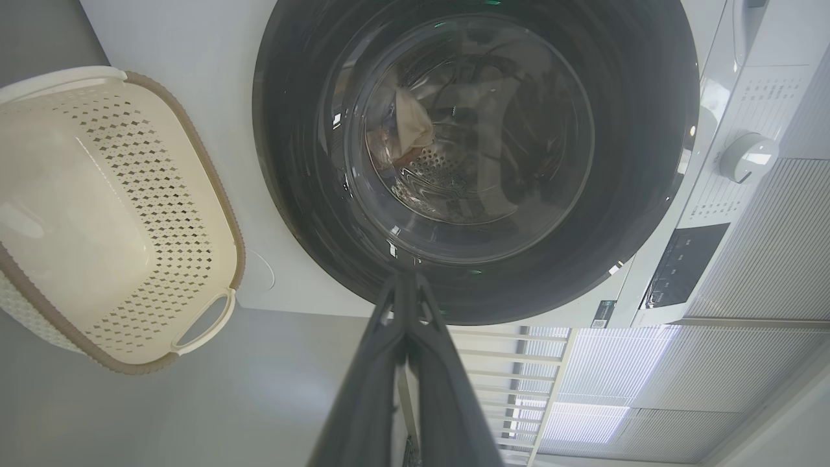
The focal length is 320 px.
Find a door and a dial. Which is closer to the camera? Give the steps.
Door: at (311, 214), depth ~ 39.4 cm
Dial: at (746, 159), depth ~ 32.6 cm
Comparison: 32.6 < 39.4
Answer: dial
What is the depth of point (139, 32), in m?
0.345
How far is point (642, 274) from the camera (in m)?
0.435
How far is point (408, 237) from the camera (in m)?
0.465
